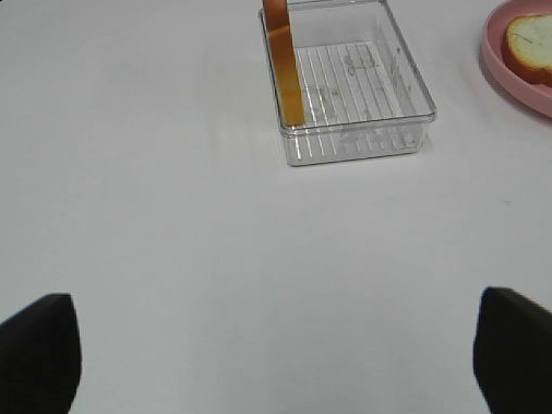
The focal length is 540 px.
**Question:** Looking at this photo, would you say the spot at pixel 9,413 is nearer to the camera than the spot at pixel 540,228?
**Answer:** Yes.

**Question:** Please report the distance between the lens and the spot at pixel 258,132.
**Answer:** Roughly 51.2 centimetres.

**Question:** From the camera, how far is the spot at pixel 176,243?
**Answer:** Roughly 43.5 centimetres.

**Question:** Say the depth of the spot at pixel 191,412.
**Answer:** Roughly 35.3 centimetres.

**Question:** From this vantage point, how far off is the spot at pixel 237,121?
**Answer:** Roughly 52.3 centimetres.

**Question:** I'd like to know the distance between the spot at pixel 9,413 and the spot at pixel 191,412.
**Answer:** Roughly 27.8 centimetres.

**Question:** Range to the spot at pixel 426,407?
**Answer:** Roughly 35.1 centimetres.

